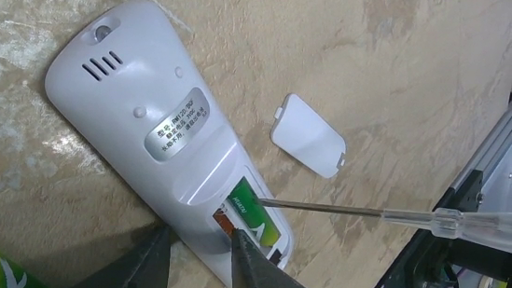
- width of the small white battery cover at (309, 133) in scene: 2.7 centimetres.
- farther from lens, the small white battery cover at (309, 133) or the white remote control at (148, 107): The small white battery cover.
